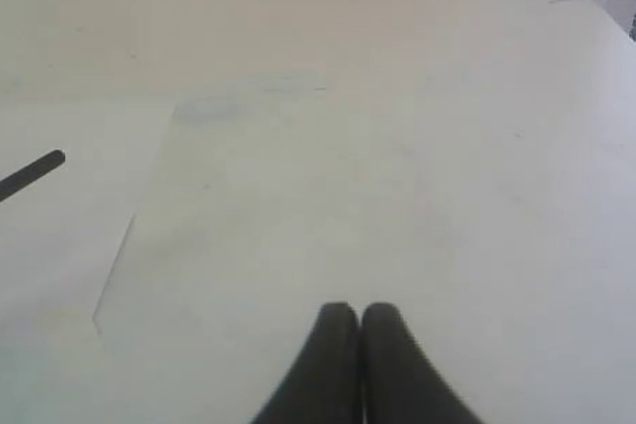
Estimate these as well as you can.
Input: I need the approach-axis distance from the fingertips to the paper seen at (x=32, y=259).
Output: Along the tool axis, the paper seen at (x=32, y=259) sits beyond the tool tip by 0.225m.
Input: Relative to the hand, does the paper seen at (x=32, y=259) fall on the left or right?
Output: To line up with the paper seen at (x=32, y=259), the gripper must shift left.
